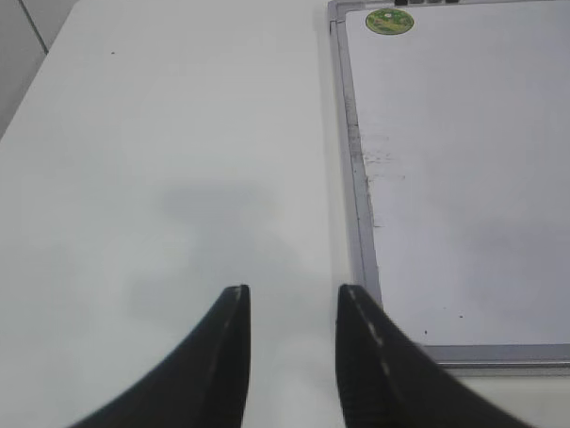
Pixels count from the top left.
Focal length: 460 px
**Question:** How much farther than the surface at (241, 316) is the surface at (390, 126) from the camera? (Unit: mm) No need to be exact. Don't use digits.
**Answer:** Three hundred forty-four millimetres.

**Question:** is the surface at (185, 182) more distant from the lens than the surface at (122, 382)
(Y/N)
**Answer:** Y.

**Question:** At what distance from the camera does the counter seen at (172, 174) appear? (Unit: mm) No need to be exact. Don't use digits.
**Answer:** Four hundred twenty-seven millimetres.

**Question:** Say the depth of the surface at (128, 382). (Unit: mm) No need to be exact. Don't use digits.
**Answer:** Three hundred seventeen millimetres.

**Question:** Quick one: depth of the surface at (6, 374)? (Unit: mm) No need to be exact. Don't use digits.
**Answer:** Three hundred twenty-five millimetres.

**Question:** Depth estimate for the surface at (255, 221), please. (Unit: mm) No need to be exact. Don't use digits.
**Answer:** Three hundred ninety millimetres.

